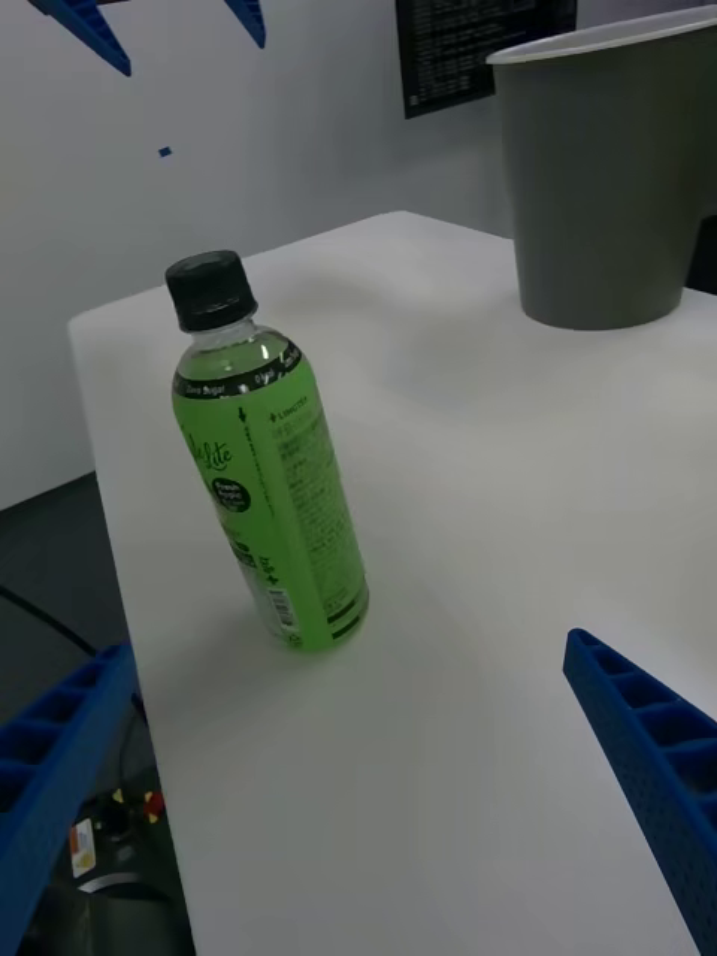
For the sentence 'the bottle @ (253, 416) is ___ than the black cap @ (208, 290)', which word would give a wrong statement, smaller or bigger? smaller
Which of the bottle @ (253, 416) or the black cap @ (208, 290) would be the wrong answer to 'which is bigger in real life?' the black cap
